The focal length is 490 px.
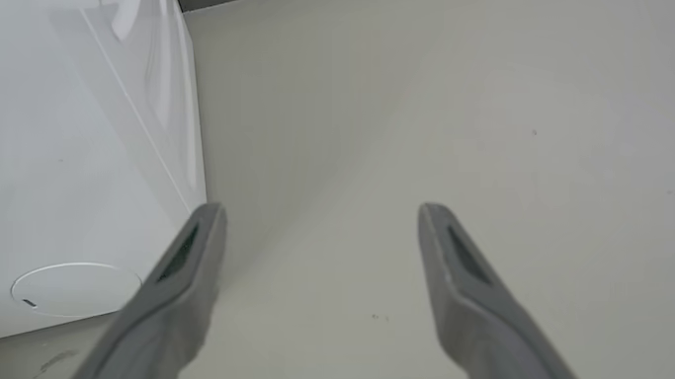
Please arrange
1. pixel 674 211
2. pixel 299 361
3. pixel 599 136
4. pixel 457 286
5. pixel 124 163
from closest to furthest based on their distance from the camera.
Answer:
pixel 457 286 < pixel 124 163 < pixel 299 361 < pixel 674 211 < pixel 599 136

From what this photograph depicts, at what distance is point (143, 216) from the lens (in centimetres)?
39.5

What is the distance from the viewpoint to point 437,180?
24.69 inches

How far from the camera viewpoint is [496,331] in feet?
0.27

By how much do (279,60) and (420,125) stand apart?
0.27m

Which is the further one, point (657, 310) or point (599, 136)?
point (599, 136)

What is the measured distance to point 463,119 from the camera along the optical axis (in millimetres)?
687

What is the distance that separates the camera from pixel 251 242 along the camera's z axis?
589 millimetres

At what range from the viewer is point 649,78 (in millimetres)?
711

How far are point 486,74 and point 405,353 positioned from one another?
17.49 inches

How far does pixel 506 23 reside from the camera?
0.81 meters

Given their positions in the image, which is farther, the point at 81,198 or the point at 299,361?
the point at 299,361

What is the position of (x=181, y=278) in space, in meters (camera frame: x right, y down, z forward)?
(-0.028, 0.016, 0.086)

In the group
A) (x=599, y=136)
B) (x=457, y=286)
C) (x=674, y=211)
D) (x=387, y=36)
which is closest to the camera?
(x=457, y=286)

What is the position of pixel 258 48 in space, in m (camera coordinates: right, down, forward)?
(-0.134, -0.241, 0.819)

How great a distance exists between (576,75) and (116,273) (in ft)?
2.19

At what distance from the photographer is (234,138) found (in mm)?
697

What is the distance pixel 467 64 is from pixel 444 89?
6.7cm

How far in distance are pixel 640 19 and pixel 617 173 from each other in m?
0.34

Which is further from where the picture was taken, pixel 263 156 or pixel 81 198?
pixel 263 156

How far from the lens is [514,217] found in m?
0.59

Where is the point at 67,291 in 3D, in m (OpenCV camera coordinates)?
(-0.259, 0.097, 0.453)

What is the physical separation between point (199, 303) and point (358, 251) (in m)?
0.49
